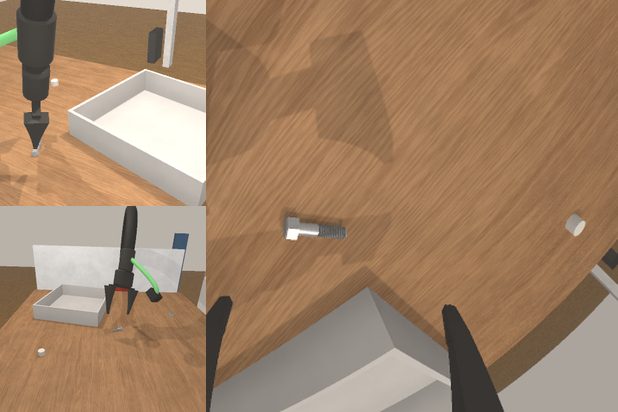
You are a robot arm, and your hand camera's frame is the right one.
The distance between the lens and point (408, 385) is 35.9 centimeters.
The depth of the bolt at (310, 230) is 16.7 centimeters.
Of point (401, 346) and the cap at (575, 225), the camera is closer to point (401, 346).
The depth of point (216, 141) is 12.7 centimeters.
